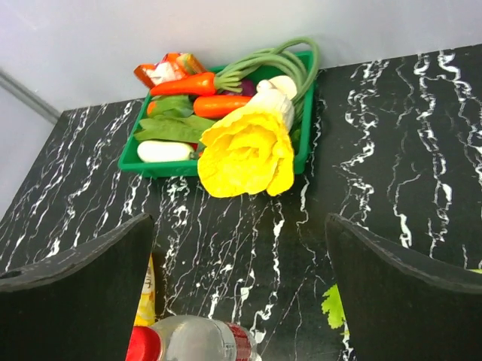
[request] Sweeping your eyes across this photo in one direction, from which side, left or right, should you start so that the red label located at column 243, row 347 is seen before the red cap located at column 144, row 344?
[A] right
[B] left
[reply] A
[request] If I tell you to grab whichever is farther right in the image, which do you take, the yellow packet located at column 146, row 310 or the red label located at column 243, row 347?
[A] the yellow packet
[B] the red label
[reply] B
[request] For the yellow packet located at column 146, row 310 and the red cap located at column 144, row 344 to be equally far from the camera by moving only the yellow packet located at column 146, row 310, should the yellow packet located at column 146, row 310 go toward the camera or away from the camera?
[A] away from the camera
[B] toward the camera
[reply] B
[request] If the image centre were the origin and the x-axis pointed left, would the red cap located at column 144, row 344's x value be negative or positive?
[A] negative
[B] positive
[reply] B
